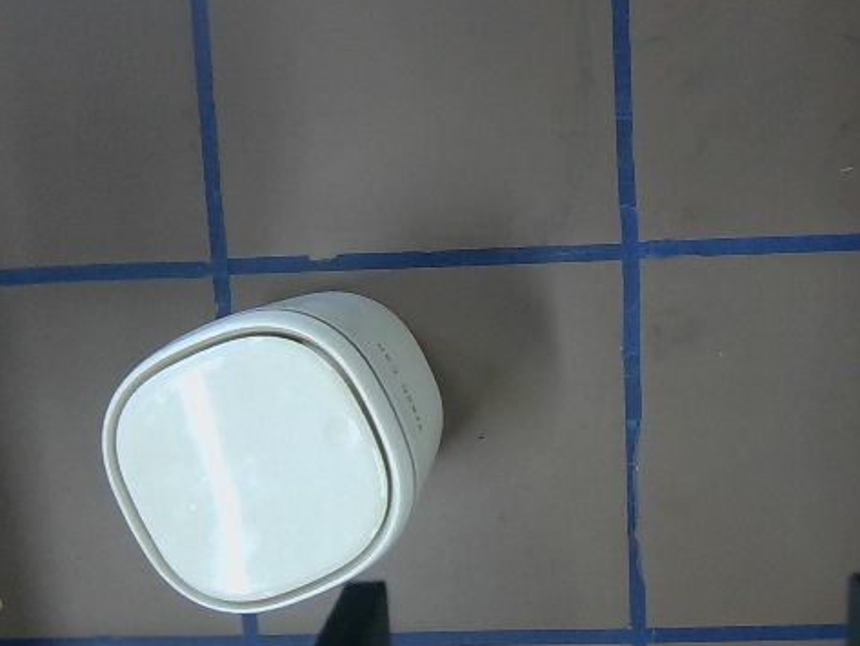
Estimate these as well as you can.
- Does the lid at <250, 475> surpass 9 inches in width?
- Nope
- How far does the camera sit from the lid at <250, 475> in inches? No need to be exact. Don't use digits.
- Fifteen inches
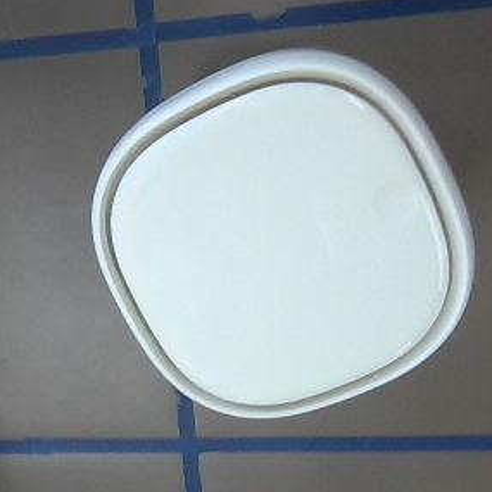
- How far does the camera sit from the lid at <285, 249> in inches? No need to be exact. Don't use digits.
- Eleven inches
